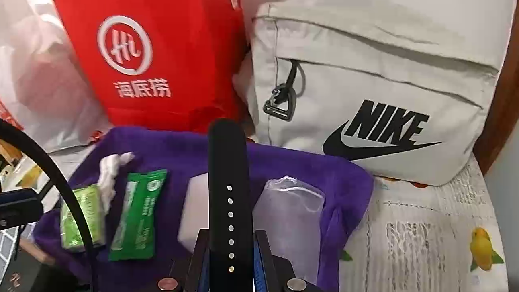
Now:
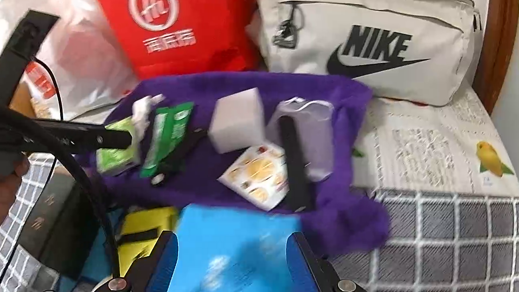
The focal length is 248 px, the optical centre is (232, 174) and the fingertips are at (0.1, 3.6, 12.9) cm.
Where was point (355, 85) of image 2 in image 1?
[355, 172]
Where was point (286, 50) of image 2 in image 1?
[279, 121]
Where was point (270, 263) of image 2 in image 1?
out of view
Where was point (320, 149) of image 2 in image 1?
[306, 249]
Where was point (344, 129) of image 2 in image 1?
[336, 240]
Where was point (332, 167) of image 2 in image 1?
[317, 276]
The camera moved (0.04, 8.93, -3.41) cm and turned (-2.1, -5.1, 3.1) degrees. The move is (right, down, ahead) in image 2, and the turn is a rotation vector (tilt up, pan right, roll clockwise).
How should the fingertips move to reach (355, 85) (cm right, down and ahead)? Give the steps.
Same point in image 1: (355, 172)
Lens distortion: too large to triangulate
Depth ≈ 25.6 cm
Right of the camera ≈ 14.7 cm
Down from the camera ≈ -10.5 cm
Offset = (right, down, depth) - fingertips = (14.7, -10.5, 25.6) - (0.1, 3.6, 12.9) = (14.6, -14.1, 12.7) cm
Would closing now pinch that exact spot? no
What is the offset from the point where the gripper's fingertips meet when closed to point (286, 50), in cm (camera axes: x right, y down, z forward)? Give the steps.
Same point in image 1: (279, 121)
Lens distortion: too large to triangulate
Depth ≈ 28.9 cm
Right of the camera ≈ 7.1 cm
Down from the camera ≈ -16.1 cm
Offset = (right, down, depth) - fingertips = (7.1, -16.1, 28.9) - (0.1, 3.6, 12.9) = (7.0, -19.7, 16.0) cm
Would closing now pinch that exact spot? no
